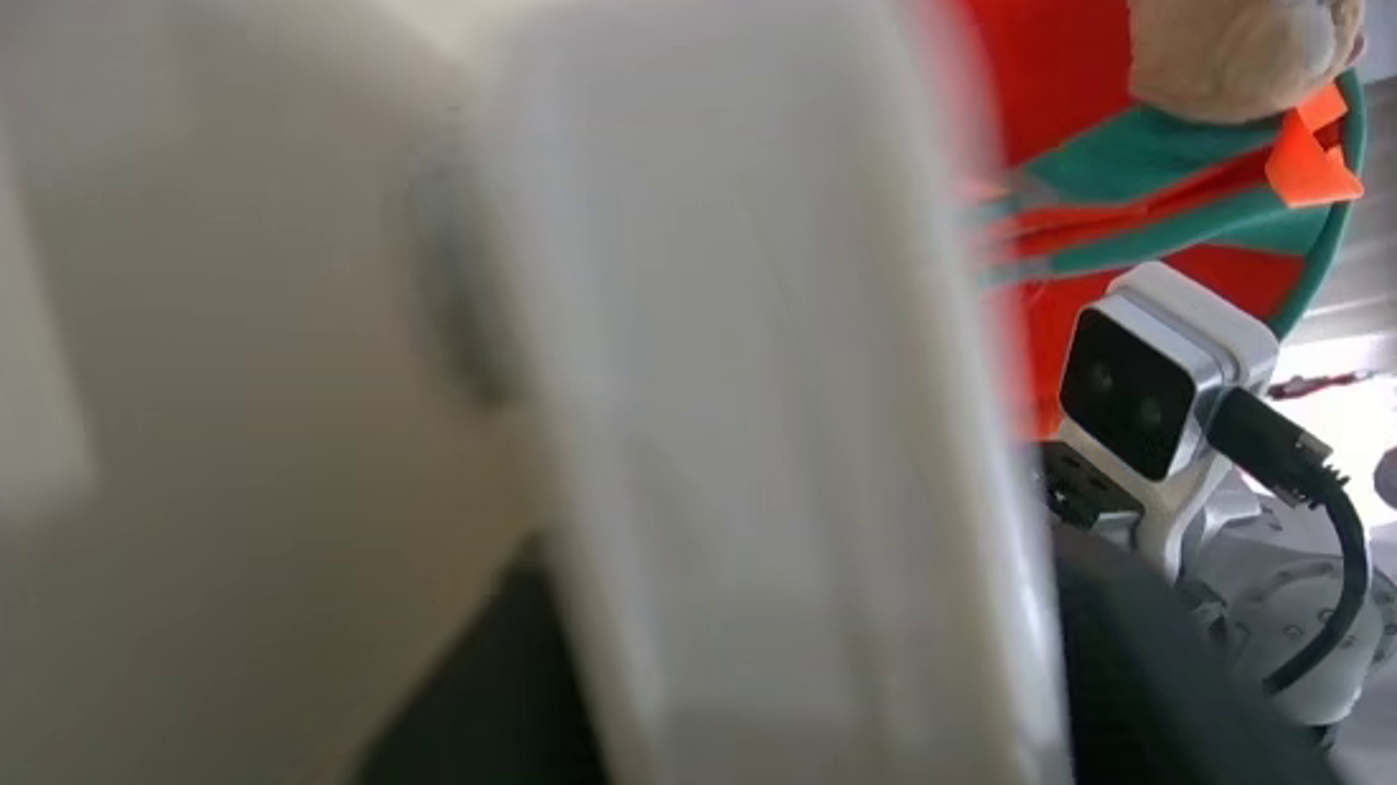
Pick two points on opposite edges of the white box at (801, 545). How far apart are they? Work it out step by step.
Physical size ≈ 3.0 cm
Opposite edges: (562, 592), (1033, 500)
Apparent size = √((1033 - 562)² + (592 - 500)²) = 480 px
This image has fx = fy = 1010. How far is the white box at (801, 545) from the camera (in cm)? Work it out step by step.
Distance from the camera = focal length · physical size / apparent size = 1010 · 3.0 / 480 = 6.3 cm
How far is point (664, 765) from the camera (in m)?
0.063
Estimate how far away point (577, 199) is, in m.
0.063
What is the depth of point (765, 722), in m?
0.062
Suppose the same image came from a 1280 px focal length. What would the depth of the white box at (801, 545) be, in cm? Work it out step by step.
Distance from the camera = focal length · physical size / apparent size = 1280 · 3.0 / 480 = 8.0 cm
